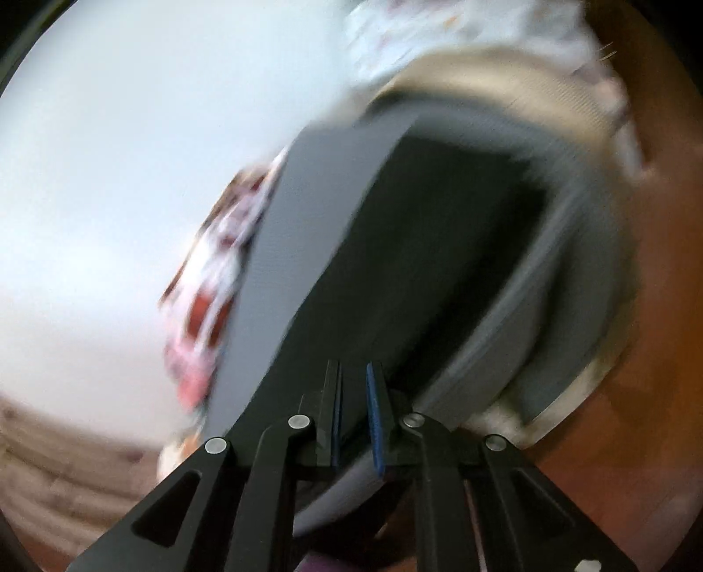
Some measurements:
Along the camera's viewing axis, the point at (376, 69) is 43.2 centimetres out.
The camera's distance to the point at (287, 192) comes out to 45.3 centimetres.
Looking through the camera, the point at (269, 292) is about 40.6 centimetres away.
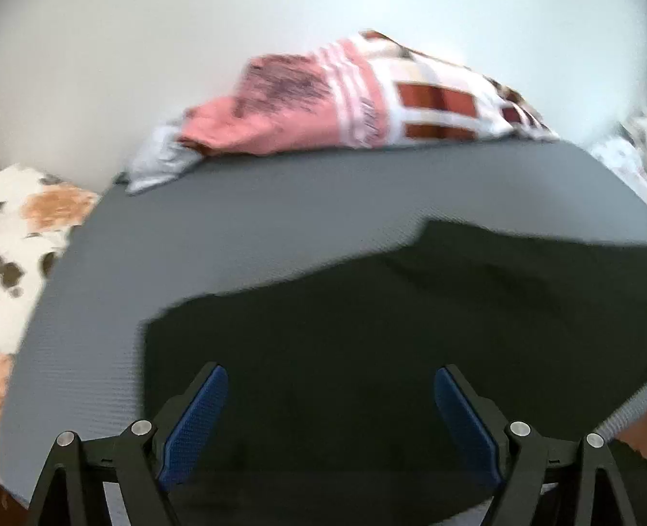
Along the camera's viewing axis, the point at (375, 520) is 11.3 centimetres out.
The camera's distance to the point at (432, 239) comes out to 26.5 centimetres.
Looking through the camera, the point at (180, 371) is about 17.8 centimetres away.
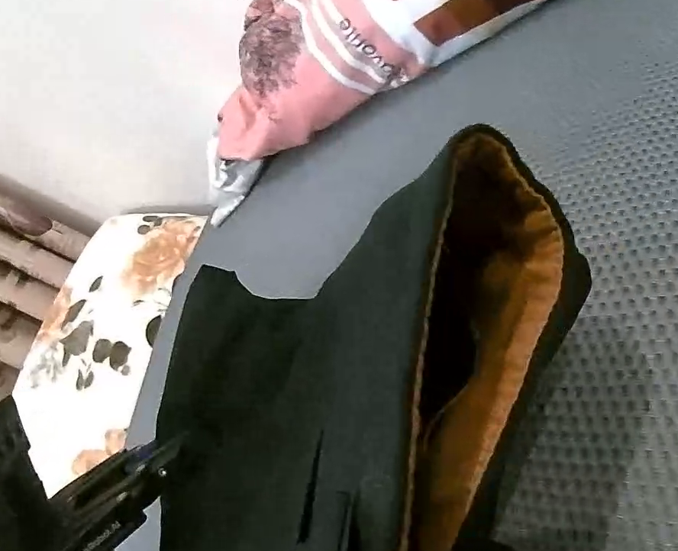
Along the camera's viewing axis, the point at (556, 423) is 14.6 centimetres out.
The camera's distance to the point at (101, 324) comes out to 78.5 centimetres.
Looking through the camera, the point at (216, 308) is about 30.7 centimetres away.
